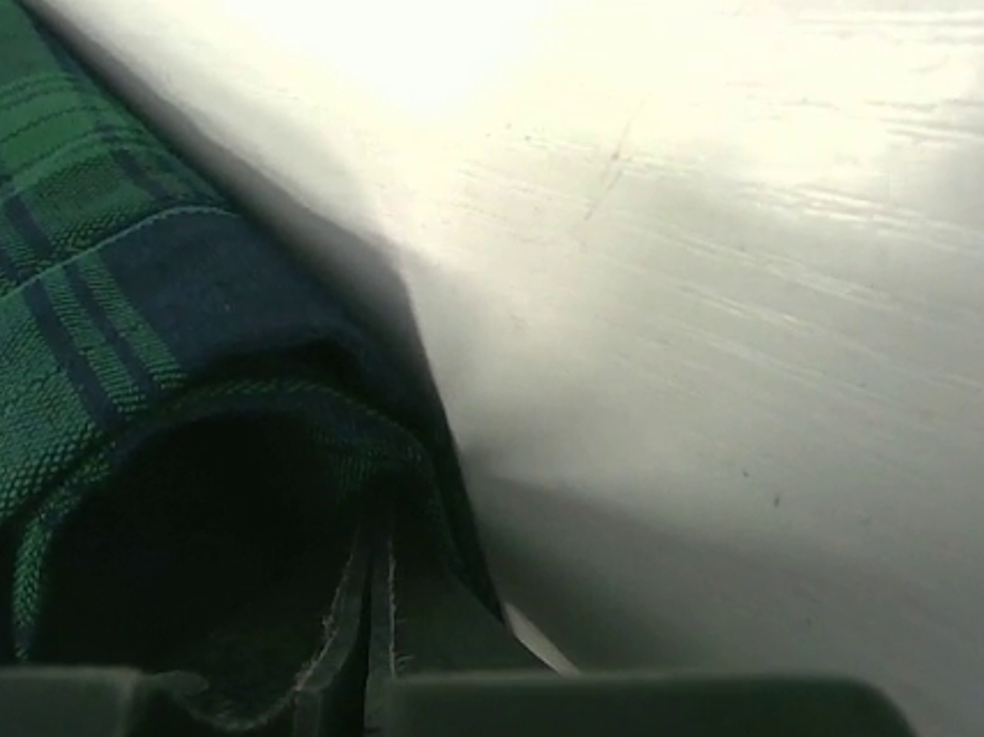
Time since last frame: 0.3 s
**Lateral offset direction of the cloth at (42, 293) relative to the TCP: left or right?**
left

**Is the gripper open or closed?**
It looks closed or nearly closed.

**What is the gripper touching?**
It appears to be at the dark fold of the plaid cloth, but whether it is gripping it isn't clear.

**How far away along the pointing direction is the cloth at (42, 293) from the gripper fingertips?**
1.6 centimetres

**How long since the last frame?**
It has been 0.3 s since the last frame.

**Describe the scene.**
A green and navy plaid cloth is bunched up on the left, with a dark fold opening toward the camera. To its right is a pale, scuffed surface with a bright glare near the top. Dark gripper parts show along the bottom edge.

